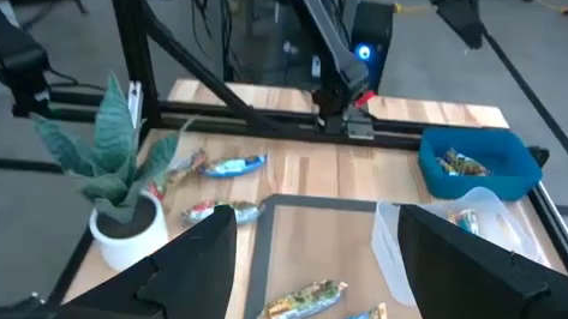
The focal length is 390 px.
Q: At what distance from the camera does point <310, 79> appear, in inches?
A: Roughly 82.6 in.
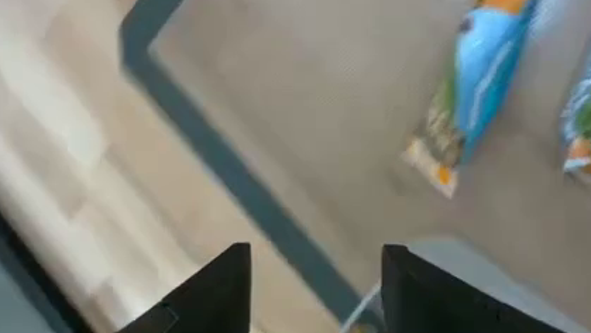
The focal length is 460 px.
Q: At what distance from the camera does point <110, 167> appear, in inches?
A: Roughly 13.3 in.
